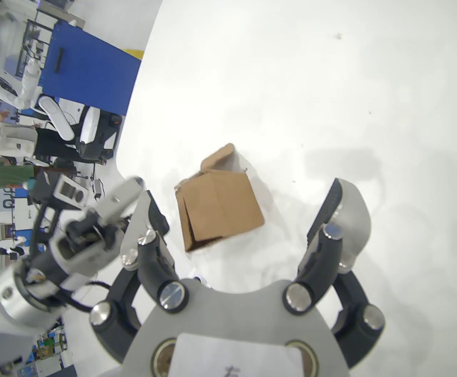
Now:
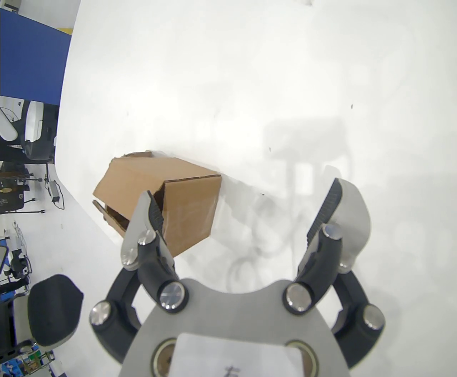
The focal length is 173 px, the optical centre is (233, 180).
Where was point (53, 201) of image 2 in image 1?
[95, 197]
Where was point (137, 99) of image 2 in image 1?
[198, 107]
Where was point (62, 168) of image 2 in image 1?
[122, 161]
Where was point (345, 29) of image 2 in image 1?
[371, 55]
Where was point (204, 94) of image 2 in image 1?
[254, 103]
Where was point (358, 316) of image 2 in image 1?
on the gripper
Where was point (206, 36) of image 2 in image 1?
[259, 61]
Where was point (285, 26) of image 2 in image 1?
[324, 53]
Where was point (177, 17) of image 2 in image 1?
[237, 46]
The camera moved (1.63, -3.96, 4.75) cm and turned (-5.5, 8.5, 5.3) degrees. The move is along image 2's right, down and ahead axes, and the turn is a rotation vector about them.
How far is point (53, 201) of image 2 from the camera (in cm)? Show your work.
Match in image 1: (95, 197)
Lens distortion: too large to triangulate
Estimated depth: about 224.0 cm
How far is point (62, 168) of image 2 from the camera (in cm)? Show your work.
Match in image 1: (122, 161)
Lens distortion: too large to triangulate
Estimated depth: about 40.6 cm
